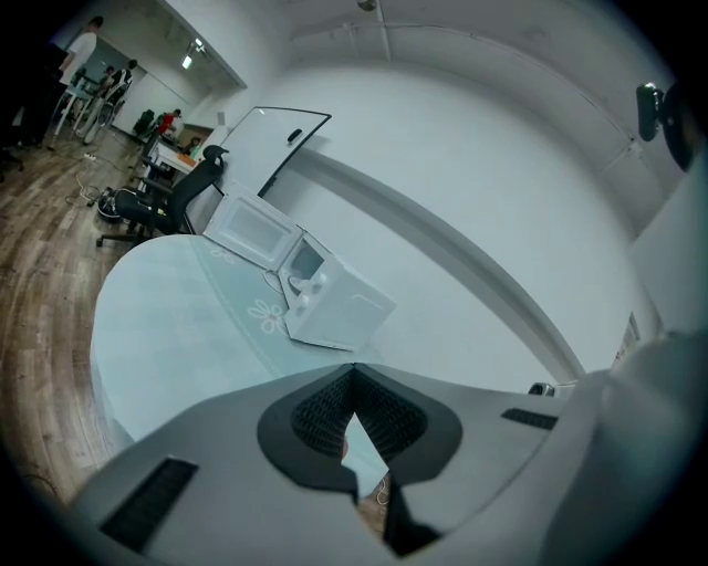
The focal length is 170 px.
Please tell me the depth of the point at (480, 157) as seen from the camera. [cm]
73.6
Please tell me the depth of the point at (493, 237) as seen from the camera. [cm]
70.7
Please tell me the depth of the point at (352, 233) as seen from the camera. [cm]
107.6
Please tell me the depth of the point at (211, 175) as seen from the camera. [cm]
98.9
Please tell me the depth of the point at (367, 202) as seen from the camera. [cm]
106.3
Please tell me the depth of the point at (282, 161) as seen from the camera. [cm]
89.7
